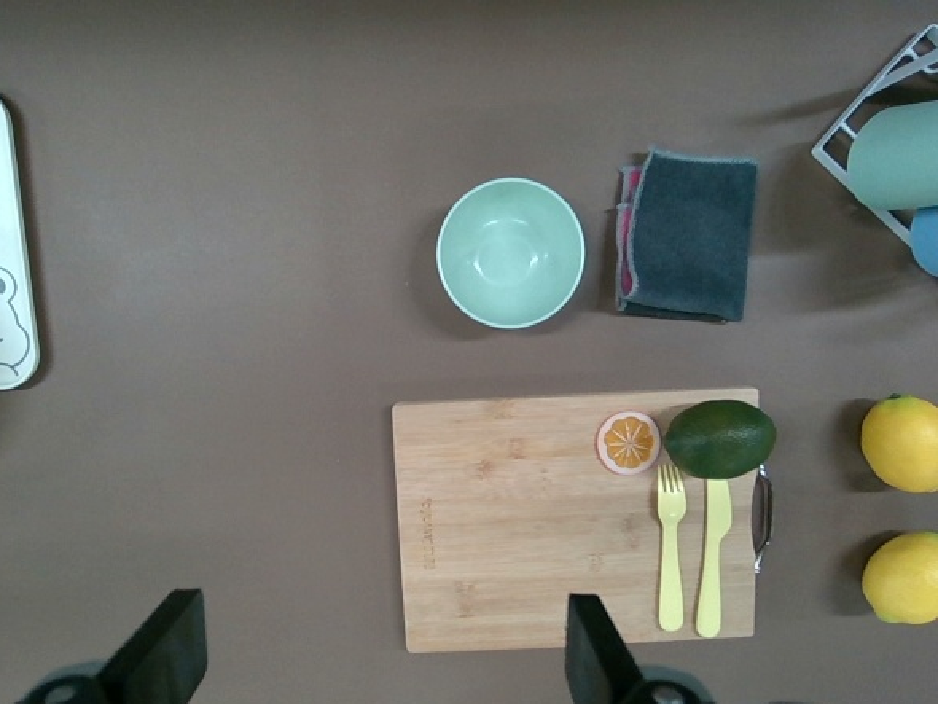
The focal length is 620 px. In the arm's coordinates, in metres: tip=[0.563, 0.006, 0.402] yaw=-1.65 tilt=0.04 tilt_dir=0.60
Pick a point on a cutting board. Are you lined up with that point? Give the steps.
Cutting board: at (515, 518)
Spot straight below the gripper: (426, 412)
Offset right in the picture ≈ 0.080 m
Offset up in the picture ≈ -0.099 m
Picture right, in the arm's axes = (cos(yaw), sin(yaw)) = (cos(-1.65), sin(-1.65)) = (-0.079, -0.997)
Picture up, in the arm's axes = (-sin(yaw), cos(yaw)) = (0.997, -0.079)
Move = offset right × picture right + offset up × picture up = 0.080 × (-0.079, -0.997) + (-0.099) × (0.997, -0.079) = (-0.105, -0.072) m
New position = tip + move = (0.563, 0.006) + (-0.105, -0.072) = (0.458, -0.066) m
Length of the move = √((-0.105)² + (-0.072)²) = 0.127 m
Lined up (within 0.02 m)? 0.127 ≥ 0.02, so no
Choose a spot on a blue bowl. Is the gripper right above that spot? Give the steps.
Blue bowl: at (511, 238)
Spot straight below the gripper: (426, 412)
Offset right in the picture ≈ 0.076 m
Offset up in the picture ≈ 0.154 m
Picture right, in the arm's axes = (cos(yaw), sin(yaw)) = (cos(-1.65), sin(-1.65)) = (-0.079, -0.997)
Picture up, in the arm's axes = (-sin(yaw), cos(yaw)) = (0.997, -0.079)
Move = offset right × picture right + offset up × picture up = 0.076 × (-0.079, -0.997) + 0.154 × (0.997, -0.079) = (0.148, -0.088) m
New position = tip + move = (0.563, 0.006) + (0.148, -0.088) = (0.711, -0.082) m
Length of the move = √(0.148² + (-0.088)²) = 0.172 m
Lined up (within 0.02 m)? 0.172 ≥ 0.02, so no
